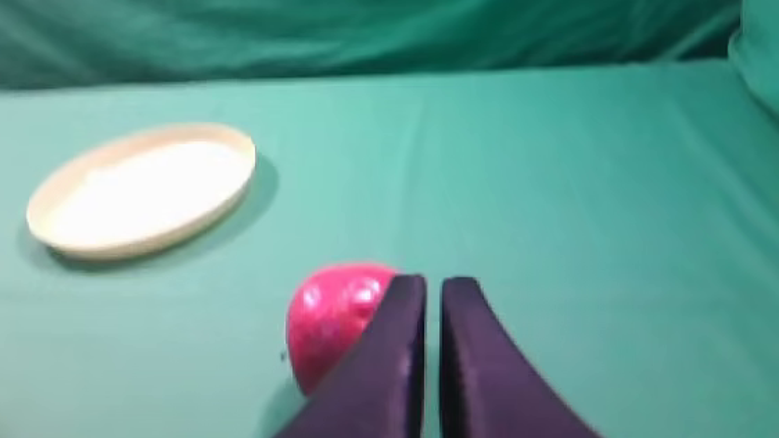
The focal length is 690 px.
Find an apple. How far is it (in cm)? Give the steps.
Pixel: (333, 323)
Edges: (290, 360), (367, 264)
Size in the image = sqrt((367 - 290)^2 + (360 - 264)^2) = 123 px
True size: about 6.4 cm
Distance from the camera = focal length * true size / size in the image = 690 * 6.4 / 123 = 35.9 cm
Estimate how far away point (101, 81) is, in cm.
88.8
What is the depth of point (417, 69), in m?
0.81
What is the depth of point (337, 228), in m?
0.54
